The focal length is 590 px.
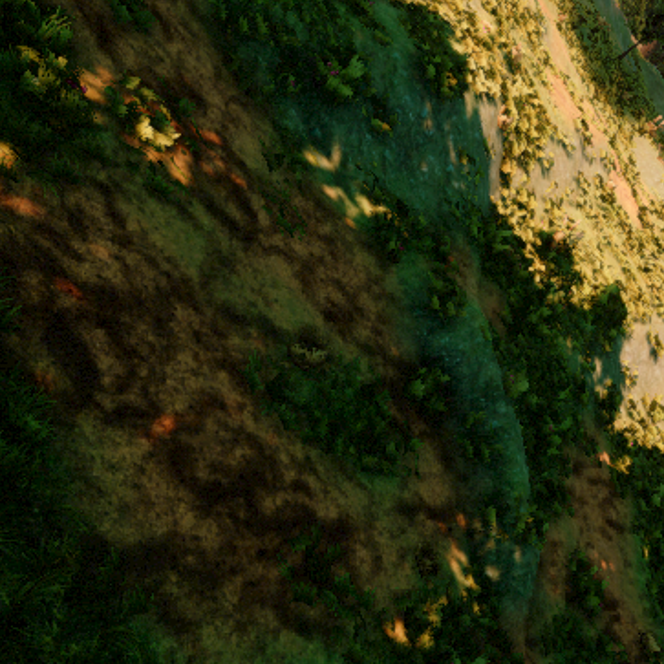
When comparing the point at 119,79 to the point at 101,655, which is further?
the point at 119,79

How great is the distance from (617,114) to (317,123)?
62.1 feet

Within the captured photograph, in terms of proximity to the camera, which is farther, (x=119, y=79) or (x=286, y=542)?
(x=119, y=79)

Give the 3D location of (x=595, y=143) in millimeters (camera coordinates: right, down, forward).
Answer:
(7321, -5059, 16438)

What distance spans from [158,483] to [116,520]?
471 mm

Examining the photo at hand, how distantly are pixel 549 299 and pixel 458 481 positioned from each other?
585 cm

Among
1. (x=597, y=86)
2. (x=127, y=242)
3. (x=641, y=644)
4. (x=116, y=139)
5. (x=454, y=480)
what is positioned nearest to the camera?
(x=127, y=242)

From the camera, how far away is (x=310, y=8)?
9.34 meters

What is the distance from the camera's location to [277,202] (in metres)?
7.60

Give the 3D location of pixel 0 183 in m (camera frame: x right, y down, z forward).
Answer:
(-2.42, -1.03, 4.98)

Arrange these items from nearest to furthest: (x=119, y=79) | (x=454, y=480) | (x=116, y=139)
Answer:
(x=116, y=139) → (x=119, y=79) → (x=454, y=480)

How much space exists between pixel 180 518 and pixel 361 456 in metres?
2.51

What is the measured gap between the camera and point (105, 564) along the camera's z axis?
387 centimetres

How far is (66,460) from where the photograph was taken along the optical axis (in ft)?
13.7

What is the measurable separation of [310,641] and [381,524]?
1.74m

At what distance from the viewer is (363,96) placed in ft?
30.9

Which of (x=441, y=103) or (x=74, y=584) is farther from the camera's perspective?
(x=441, y=103)

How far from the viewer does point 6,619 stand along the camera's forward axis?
3.28 m

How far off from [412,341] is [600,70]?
20.3 meters

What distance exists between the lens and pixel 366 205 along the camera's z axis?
366 inches

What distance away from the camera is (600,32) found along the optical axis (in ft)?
81.8

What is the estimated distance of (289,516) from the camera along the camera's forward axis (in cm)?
541

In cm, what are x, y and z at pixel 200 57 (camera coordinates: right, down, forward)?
(-147, -311, 780)
